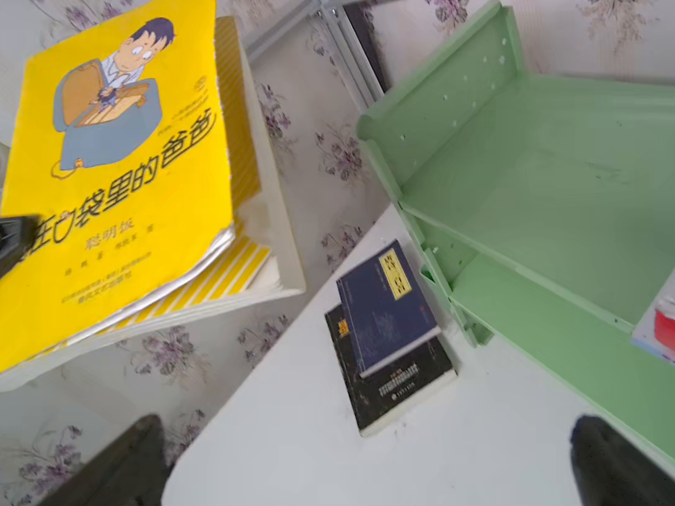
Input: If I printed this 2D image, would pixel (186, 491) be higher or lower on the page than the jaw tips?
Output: lower
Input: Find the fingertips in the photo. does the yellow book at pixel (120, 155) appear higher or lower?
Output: higher
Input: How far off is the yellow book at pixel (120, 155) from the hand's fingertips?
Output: approx. 18 centimetres
